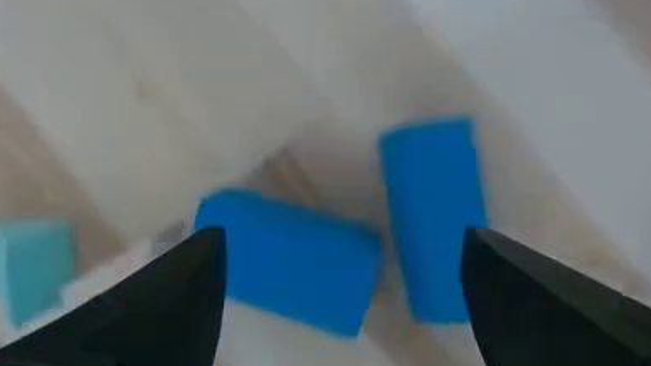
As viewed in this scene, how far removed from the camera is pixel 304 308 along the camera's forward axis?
17.5 centimetres

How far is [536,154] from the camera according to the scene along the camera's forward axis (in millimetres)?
186

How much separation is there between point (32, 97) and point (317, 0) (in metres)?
0.12

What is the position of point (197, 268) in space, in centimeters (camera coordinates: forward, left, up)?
(8.4, 2.0, -1.3)

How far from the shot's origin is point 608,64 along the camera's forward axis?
0.18 meters

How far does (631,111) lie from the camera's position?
180 mm

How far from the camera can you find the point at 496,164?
0.618 ft

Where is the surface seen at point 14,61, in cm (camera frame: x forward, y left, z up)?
(20.5, 12.3, 4.8)

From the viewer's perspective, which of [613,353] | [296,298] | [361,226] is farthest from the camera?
[361,226]

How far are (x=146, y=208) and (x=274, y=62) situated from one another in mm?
75

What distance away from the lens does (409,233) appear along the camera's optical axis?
17.2cm

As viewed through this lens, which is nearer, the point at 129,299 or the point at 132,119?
the point at 129,299

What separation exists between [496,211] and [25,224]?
176 millimetres

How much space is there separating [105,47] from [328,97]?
0.285ft

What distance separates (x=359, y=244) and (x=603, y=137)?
88 millimetres

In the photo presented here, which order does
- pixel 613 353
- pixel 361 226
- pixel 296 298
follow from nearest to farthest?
pixel 613 353 → pixel 296 298 → pixel 361 226

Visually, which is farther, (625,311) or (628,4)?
(628,4)

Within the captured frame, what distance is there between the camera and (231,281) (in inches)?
6.95

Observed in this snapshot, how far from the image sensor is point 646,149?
18.1 centimetres

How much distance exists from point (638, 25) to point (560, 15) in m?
0.02

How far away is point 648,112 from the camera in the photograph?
18.0 cm

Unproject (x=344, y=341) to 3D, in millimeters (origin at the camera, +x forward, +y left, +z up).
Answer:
(205, -7, -59)

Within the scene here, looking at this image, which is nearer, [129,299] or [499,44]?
[129,299]
